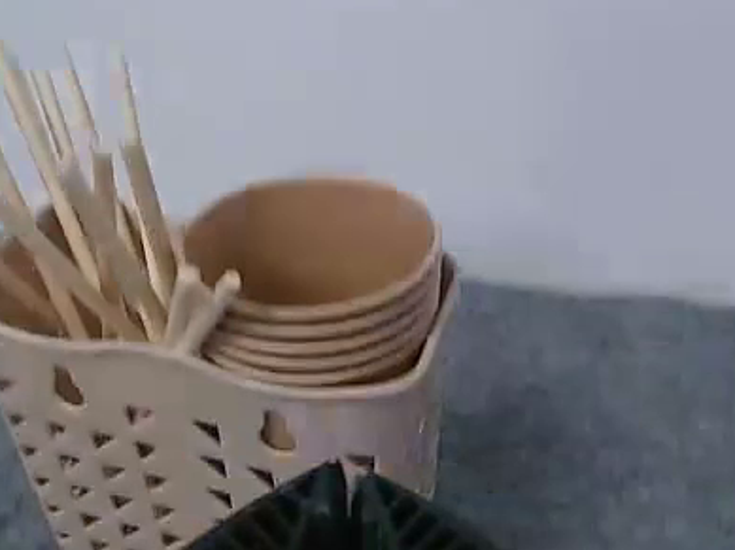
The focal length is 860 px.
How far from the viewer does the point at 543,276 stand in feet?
1.743

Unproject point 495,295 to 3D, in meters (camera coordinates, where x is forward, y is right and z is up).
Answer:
(0.509, 0.077, -0.012)

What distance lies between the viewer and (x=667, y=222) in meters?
0.492

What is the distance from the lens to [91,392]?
0.260 metres

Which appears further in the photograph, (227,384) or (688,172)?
(688,172)

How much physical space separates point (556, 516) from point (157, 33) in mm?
328

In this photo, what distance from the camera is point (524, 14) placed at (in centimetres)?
43.7

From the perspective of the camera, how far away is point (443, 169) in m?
0.499

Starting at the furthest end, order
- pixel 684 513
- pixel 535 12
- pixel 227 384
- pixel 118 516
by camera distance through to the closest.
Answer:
pixel 535 12
pixel 684 513
pixel 118 516
pixel 227 384

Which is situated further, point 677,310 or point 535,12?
point 677,310

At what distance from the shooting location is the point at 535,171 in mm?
489

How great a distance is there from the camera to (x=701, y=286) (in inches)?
20.23

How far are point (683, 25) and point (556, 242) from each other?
0.143m

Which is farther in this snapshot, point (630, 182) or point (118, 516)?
point (630, 182)

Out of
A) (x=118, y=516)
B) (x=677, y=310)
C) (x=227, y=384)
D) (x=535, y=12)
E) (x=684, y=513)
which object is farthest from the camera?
(x=677, y=310)

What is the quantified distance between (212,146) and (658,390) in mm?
289

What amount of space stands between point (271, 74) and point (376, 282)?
234 millimetres

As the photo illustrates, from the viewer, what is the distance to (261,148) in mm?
511

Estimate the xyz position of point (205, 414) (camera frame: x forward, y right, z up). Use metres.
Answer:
(0.251, -0.048, -0.041)

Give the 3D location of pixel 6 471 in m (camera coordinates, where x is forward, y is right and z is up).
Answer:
(0.399, -0.167, -0.091)

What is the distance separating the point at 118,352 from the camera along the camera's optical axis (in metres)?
0.246

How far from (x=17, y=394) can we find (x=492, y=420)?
0.780ft

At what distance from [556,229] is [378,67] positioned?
143mm
